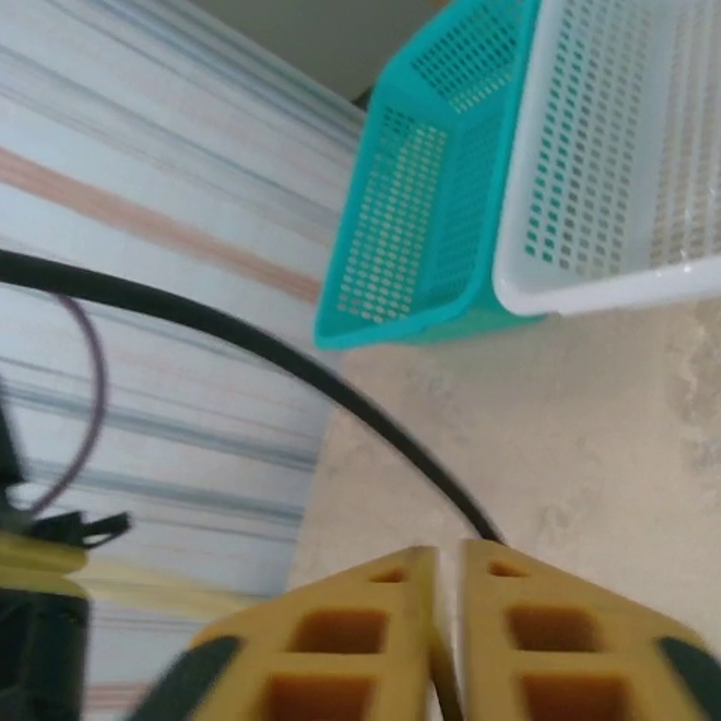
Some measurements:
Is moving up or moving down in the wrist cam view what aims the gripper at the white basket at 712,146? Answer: Up
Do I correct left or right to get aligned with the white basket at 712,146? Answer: Right
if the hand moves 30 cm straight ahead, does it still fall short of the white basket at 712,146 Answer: Yep
